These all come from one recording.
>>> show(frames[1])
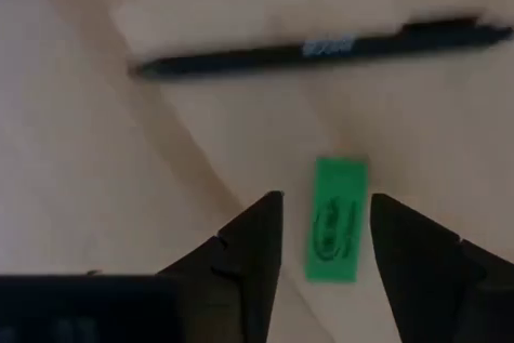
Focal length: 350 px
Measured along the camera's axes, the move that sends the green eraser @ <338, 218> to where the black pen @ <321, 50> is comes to 7 millimetres to the left, 65 millimetres up and 8 millimetres back.
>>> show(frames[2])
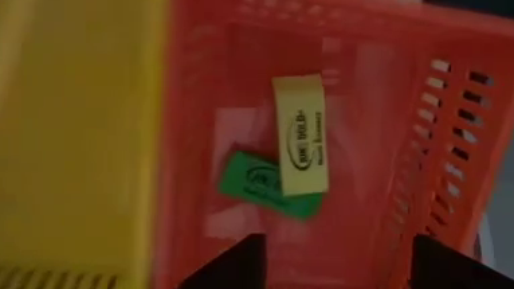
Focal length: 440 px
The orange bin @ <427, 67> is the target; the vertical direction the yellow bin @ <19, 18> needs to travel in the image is down.
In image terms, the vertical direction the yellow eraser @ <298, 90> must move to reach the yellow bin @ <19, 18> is up.
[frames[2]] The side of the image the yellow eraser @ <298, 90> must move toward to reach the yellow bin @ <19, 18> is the left.
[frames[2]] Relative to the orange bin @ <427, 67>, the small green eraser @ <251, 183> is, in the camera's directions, 77 millimetres to the left, 50 millimetres down and 10 millimetres forward.
